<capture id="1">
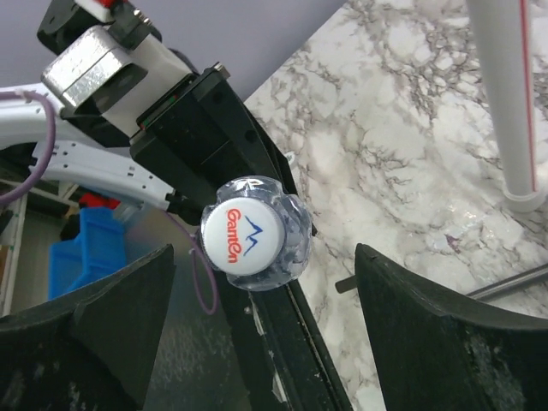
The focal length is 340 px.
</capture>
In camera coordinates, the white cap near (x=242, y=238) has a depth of 5.2 in.
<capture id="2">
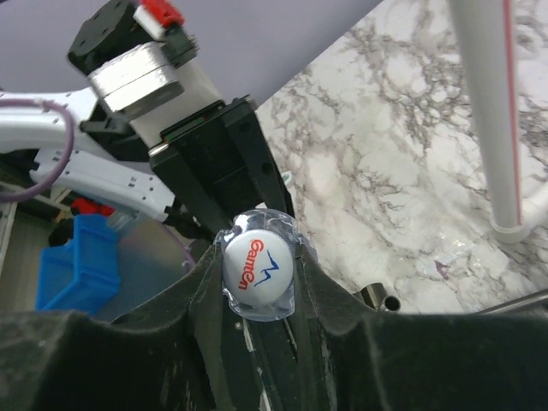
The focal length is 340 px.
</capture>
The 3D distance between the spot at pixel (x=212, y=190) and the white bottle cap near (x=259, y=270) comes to 5.1 in.
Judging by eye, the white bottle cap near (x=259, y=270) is 5.2 in from the camera.
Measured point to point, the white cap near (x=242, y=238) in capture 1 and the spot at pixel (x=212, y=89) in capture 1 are 4.4 in apart.
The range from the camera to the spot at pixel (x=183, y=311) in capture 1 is 25.3 in.
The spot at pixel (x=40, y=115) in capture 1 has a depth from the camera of 13.4 in.
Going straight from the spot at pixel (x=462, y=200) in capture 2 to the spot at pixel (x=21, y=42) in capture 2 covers 29.2 in.
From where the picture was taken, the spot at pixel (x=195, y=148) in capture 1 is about 8.8 in away.
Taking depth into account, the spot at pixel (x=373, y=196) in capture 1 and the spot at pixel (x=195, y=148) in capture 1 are 12.9 in apart.
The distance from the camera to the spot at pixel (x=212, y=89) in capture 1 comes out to 8.0 in.
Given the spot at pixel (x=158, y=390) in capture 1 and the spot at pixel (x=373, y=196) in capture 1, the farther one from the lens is the spot at pixel (x=158, y=390) in capture 1.
